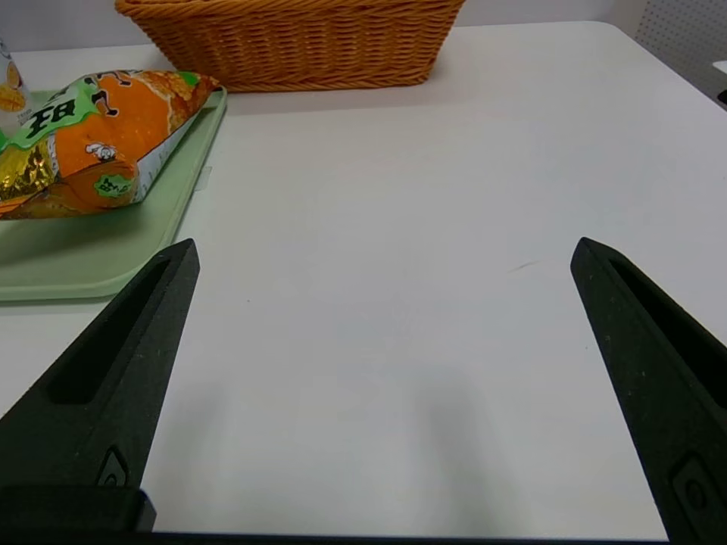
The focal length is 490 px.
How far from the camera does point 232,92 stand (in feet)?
1.475

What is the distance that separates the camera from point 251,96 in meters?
0.441

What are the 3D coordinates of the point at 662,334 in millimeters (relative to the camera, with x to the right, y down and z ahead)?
(56, 12, 94)

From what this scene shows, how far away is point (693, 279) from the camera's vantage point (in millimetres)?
251

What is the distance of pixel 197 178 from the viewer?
0.337 meters

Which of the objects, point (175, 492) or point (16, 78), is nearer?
point (175, 492)

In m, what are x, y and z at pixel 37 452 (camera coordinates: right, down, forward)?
(-0.046, 0.025, 0.066)

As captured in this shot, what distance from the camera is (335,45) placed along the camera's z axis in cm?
41.1

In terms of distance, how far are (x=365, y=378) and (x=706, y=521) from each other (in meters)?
0.145

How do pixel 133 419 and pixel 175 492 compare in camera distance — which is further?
pixel 175 492

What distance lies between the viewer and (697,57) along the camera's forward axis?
4.487ft

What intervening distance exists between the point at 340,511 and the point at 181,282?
0.350 ft

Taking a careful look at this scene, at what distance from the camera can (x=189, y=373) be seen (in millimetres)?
216

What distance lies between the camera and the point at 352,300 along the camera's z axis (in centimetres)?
24.6

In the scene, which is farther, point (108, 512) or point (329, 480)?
point (329, 480)

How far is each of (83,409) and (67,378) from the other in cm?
1.0

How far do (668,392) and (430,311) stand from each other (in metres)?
0.152
